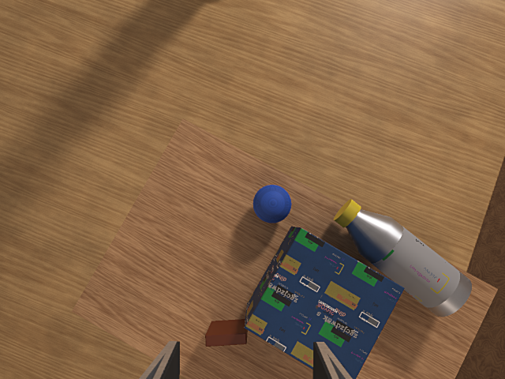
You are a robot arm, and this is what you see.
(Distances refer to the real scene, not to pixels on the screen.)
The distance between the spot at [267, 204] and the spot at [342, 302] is 122 millimeters.
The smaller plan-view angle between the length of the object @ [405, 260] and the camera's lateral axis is 39 deg.
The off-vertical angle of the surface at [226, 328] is 0 deg.
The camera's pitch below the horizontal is 85 deg.
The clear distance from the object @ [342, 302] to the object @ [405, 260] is 6 millimeters.
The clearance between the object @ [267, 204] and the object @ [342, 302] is 13 millimeters.
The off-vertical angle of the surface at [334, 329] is 90 deg.
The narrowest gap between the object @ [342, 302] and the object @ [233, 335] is 14 millimeters.
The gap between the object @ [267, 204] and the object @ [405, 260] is 49 millimeters.
